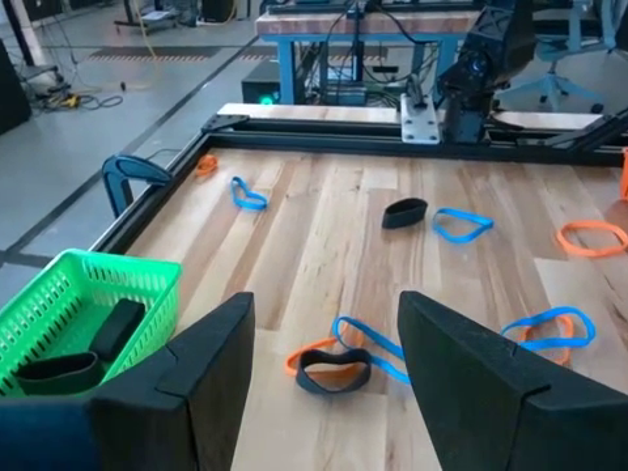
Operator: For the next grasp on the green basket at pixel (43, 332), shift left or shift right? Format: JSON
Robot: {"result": "left"}
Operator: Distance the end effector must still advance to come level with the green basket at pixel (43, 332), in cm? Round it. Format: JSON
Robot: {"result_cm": 19}
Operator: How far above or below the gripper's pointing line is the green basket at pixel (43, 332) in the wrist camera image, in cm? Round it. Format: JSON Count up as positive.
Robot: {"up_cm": -13}
